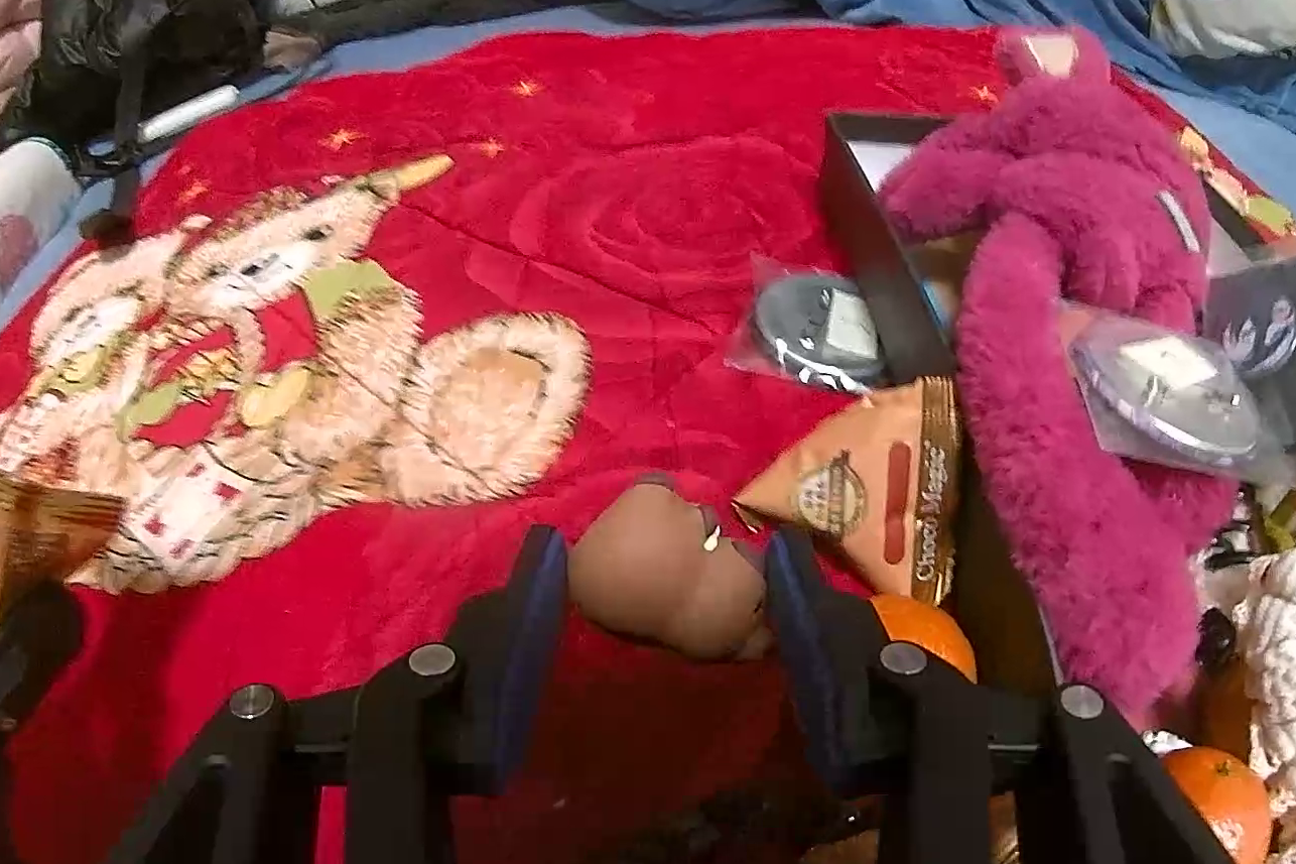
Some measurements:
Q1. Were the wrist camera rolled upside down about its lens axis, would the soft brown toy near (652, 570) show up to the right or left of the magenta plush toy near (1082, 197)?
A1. Right.

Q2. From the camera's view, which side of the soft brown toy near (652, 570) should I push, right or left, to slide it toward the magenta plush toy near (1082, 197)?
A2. Left.

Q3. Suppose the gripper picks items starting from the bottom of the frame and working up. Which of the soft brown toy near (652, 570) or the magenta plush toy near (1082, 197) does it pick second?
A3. The magenta plush toy.

